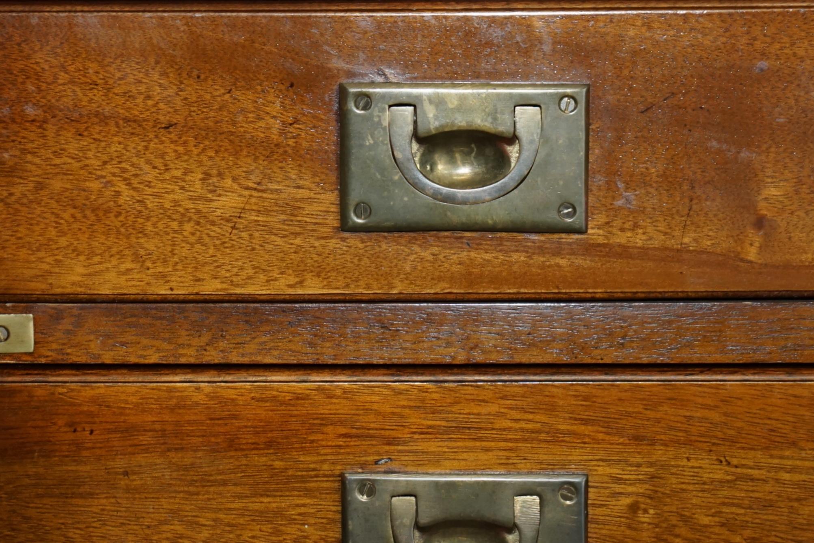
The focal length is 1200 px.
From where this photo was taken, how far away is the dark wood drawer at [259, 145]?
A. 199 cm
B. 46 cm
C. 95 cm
B
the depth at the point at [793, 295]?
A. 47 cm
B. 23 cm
A
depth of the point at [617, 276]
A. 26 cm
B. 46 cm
B
